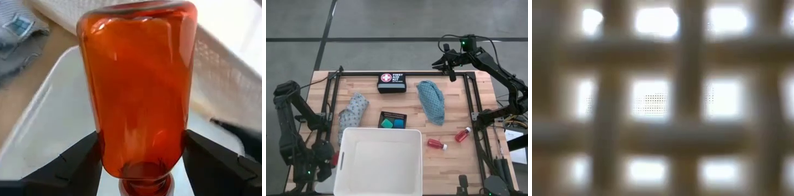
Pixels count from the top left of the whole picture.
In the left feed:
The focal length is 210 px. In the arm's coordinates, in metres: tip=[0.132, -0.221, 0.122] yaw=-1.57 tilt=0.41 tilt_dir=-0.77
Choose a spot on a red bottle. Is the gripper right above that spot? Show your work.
Red bottle: pixel (138, 80)
Where the gripper would land: (143, 137)
Offset right in the image ≈ -0.013 m
Offset up in the image ≈ 0.029 m
Image right, in the arm's axes = (cos(yaw), sin(yaw)) = (cos(-1.57), sin(-1.57)) = (0.001, -1.000)
Image up, in the arm's axes = (-sin(yaw), cos(yaw)) = (1.000, 0.001)
Move = offset right × image right + offset up × image up = -0.013 × (0.001, -1.000) + 0.029 × (1.000, 0.001) = (0.029, 0.013) m
Goal = tip + move = (0.132, -0.221) + (0.029, 0.013) = (0.161, -0.208) m
Length of the move = √(0.029² + 0.013²) = 0.032 m
Lined up (within 0.02 m)? 0.032 ≥ 0.02, so no
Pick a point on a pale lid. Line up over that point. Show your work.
Pale lid: pixel (47, 137)
Where the gripper would land: (143, 137)
Offset right in the image ≈ -0.059 m
Offset up in the image ≈ -0.027 m
Image right, in the arm's axes = (cos(yaw), sin(yaw)) = (cos(-1.57), sin(-1.57)) = (0.001, -1.000)
Image up, in the arm's axes = (-sin(yaw), cos(yaw)) = (1.000, 0.001)
Move = offset right × image right + offset up × image up = -0.059 × (0.001, -1.000) + (-0.027) × (1.000, 0.001) = (-0.027, 0.059) m
Goal = tip + move = (0.132, -0.221) + (-0.027, 0.059) = (0.105, -0.162) m
Length of the move = √((-0.027)² + 0.059²) = 0.065 m
Lined up already (within 0.02 m)? 0.065 ≥ 0.02, so no
